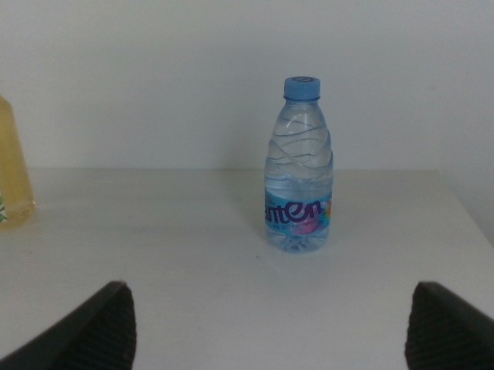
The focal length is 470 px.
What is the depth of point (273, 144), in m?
0.435
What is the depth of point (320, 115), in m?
0.425
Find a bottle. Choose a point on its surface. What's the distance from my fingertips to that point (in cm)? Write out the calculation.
Where the fingertips would meet: pixel (274, 312), depth ≈ 11.9 cm
Bottle: pixel (301, 159), depth ≈ 42.2 cm
Ahead = object depth − fingertip depth = 42.2 − 11.9 = 30.3 cm
Right of the fingertips ≈ 4.1 cm
Down from the fingertips ≈ -5.7 cm
Total distance = √(ahead² + right² + down²) = √(30.3² + 4.1² + (-5.7)²) = 31.1 cm
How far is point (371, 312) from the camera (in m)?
0.379
